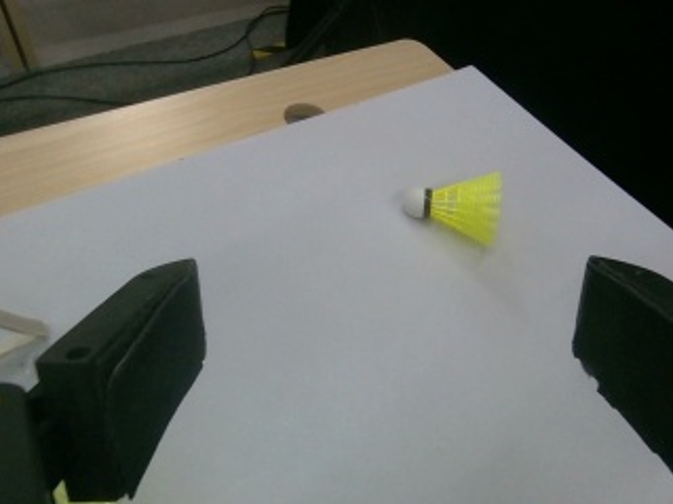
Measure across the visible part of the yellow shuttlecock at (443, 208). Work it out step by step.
Actual span ≈ 8.3 cm
Endpoints: (401, 208), (498, 208)
Span in pixels = 498 - 401 = 97 px
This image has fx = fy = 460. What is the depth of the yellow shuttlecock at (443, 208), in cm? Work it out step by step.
Depth = focal length × actual span / span in pixels = 460 × 8.3 / 97 = 39.4 cm
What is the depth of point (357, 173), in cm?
43.2
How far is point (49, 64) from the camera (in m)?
1.376
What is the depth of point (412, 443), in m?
0.301
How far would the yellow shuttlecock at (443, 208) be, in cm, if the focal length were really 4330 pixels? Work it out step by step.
Depth = focal length × actual span / span in pixels = 4330 × 8.3 / 97 = 370.5 cm
